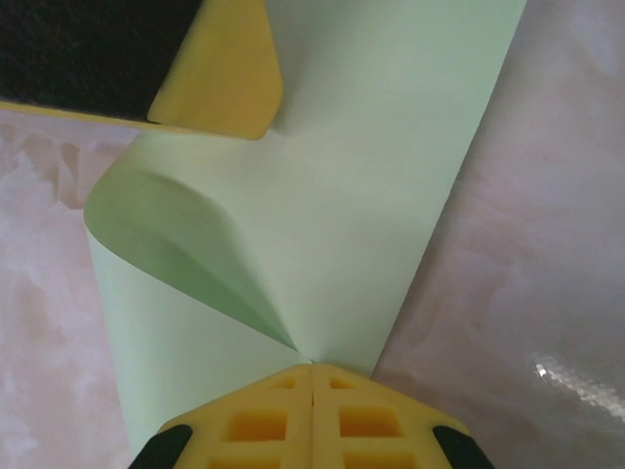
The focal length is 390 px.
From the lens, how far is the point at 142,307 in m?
0.11

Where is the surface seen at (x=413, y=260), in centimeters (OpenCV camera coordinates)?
(2.4, 0.5, 9.2)

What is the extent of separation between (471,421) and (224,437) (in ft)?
0.18

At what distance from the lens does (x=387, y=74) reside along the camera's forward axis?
99mm

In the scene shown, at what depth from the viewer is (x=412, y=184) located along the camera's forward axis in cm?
9.4

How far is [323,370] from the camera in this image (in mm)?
85

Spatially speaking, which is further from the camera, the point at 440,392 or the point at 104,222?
the point at 104,222

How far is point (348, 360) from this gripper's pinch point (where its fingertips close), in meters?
0.01

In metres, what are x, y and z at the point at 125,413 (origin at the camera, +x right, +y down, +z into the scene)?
(-0.056, 0.052, 0.113)

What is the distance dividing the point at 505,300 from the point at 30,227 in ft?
0.50

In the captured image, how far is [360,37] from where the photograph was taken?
0.10m

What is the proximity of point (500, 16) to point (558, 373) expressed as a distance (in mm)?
83

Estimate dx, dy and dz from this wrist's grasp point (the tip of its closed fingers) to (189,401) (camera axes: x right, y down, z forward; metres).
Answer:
(-0.035, 0.010, 0.012)

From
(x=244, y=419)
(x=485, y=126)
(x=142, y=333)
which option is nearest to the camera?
(x=244, y=419)

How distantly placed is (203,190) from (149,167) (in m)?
0.02

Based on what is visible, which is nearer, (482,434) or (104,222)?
(482,434)

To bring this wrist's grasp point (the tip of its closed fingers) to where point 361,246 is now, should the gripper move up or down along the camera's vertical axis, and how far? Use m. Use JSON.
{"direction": "up", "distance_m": 0.033}

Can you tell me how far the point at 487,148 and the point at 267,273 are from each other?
6.3 cm

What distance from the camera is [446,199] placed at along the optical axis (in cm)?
9.2

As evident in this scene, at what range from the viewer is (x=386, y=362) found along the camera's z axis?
92 millimetres

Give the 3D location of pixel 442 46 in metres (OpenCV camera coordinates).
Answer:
(0.032, -0.048, 0.095)

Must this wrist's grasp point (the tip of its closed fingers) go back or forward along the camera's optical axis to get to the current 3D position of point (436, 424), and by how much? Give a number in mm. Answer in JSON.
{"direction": "back", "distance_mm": 31}

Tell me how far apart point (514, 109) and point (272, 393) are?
8.3 centimetres

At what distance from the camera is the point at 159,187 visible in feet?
0.39

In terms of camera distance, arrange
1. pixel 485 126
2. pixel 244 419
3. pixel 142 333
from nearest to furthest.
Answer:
pixel 244 419 < pixel 485 126 < pixel 142 333

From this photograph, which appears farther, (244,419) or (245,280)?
(245,280)

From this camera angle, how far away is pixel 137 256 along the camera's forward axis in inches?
4.53
